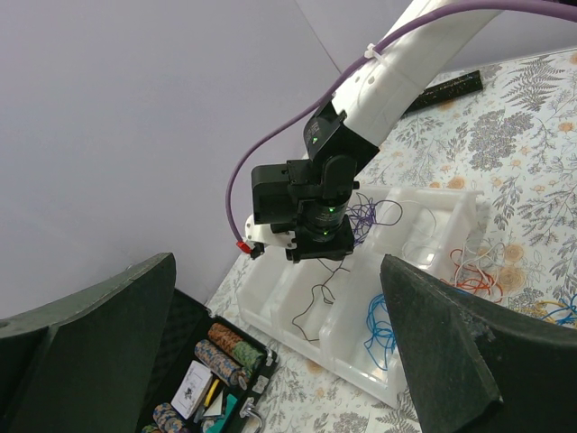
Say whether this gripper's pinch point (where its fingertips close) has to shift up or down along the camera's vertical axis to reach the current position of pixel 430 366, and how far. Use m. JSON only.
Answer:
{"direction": "down", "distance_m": 0.024}

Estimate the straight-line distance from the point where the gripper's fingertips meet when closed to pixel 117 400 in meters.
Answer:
0.075

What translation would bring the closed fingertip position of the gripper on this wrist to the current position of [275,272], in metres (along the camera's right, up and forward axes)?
(-0.011, -0.096, 0.612)

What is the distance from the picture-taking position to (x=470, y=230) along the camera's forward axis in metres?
0.561

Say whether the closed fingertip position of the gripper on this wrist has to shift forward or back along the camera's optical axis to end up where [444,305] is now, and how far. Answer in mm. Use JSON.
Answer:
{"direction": "back", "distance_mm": 57}

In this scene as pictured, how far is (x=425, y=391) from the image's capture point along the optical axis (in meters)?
0.104

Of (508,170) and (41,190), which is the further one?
(41,190)

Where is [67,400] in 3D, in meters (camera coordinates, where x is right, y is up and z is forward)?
(-0.046, -0.039, 0.075)

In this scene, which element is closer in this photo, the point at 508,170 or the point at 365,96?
the point at 365,96

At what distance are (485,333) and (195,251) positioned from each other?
0.826 metres

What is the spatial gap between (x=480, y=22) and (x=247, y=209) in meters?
0.705

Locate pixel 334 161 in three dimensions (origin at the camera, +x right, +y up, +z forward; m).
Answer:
(0.055, 0.061, 0.370)

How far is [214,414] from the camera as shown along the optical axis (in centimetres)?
63.8

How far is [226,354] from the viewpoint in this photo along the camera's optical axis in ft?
2.290

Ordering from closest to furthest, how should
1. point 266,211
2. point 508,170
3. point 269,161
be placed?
point 266,211
point 508,170
point 269,161

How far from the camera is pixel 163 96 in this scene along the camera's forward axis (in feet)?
2.529

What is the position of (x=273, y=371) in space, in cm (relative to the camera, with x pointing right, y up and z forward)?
(-1.4, -27.6, 64.2)

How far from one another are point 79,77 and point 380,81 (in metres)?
0.603

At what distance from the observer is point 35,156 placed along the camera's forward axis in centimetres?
64.1

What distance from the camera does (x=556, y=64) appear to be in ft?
2.177

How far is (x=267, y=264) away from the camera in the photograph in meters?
0.744

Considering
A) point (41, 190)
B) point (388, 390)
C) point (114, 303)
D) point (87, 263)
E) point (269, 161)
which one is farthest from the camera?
point (269, 161)

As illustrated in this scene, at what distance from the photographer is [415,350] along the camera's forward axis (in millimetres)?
112

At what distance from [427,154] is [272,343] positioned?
0.494 meters

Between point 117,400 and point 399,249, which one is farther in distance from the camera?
point 399,249

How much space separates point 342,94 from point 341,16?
0.687 m

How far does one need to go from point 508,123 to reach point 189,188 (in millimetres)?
672
